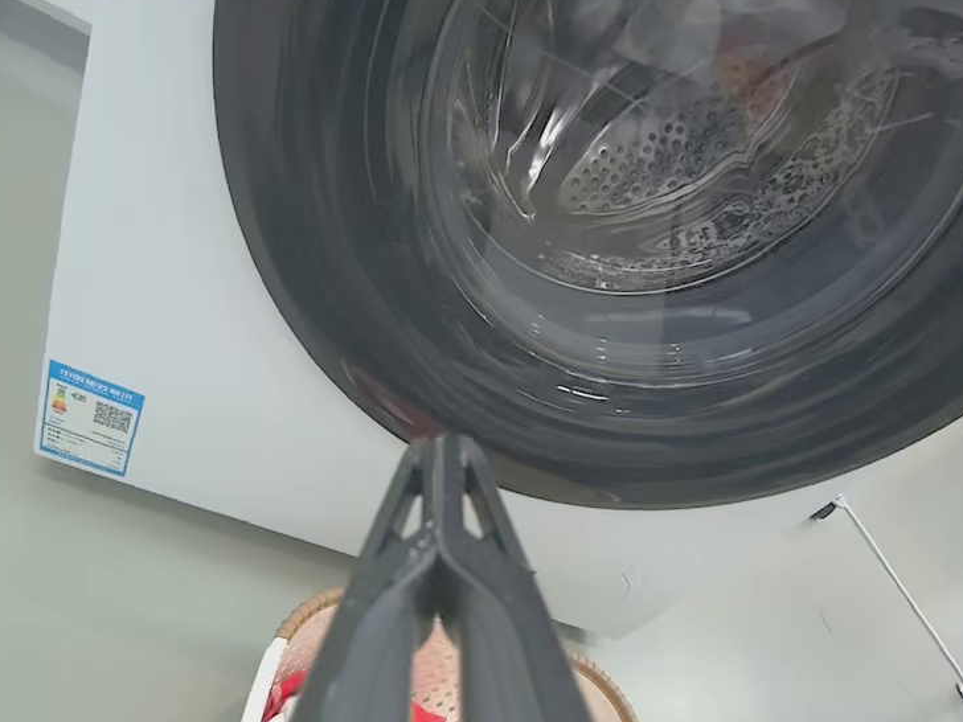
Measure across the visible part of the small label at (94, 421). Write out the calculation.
Physical size ≈ 6.8 cm
Opposite edges: (45, 405), (134, 434)
Apparent size = sqrt((134 - 45)^2 + (434 - 405)^2) = 94 px
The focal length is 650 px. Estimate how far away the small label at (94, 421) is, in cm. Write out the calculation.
Distance = focal length * physical size / apparent size = 650 * 6.8 / 94 = 47.0 cm
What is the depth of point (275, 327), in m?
0.42
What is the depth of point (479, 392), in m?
0.43
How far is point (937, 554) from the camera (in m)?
1.49
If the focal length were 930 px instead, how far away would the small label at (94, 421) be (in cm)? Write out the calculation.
Distance = focal length * physical size / apparent size = 930 * 6.8 / 94 = 67.3 cm
